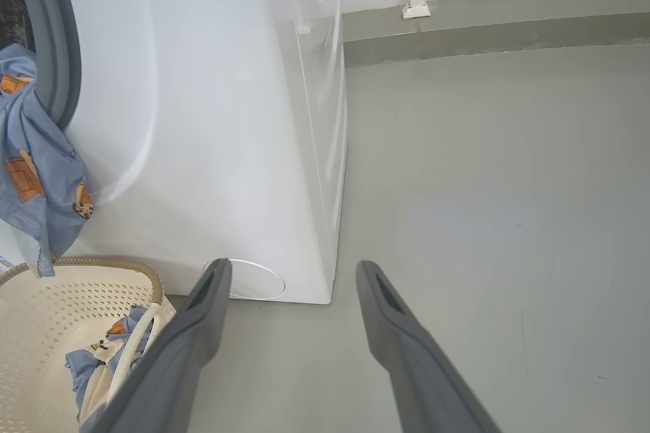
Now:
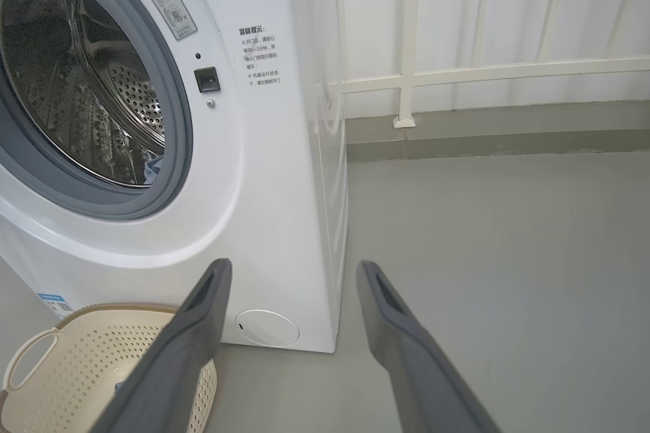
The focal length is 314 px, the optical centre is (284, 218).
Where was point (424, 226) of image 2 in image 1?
[441, 141]
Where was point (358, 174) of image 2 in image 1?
[359, 79]
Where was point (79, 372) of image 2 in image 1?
[31, 338]
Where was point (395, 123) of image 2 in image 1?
[405, 12]
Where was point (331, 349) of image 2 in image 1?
[325, 299]
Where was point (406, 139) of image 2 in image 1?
[419, 31]
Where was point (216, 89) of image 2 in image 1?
out of view
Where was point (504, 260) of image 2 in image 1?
[543, 179]
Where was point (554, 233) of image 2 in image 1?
[605, 144]
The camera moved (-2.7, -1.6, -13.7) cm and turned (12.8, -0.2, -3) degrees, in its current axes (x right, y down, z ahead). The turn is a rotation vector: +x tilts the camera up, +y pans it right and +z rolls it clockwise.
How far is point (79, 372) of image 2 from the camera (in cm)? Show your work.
In image 1: (31, 338)
Lens distortion: too large to triangulate
Depth by eye ≈ 55.5 cm
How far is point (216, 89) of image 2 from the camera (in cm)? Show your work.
In image 1: out of view, so can't triangulate
Depth by eye ≈ 30.7 cm
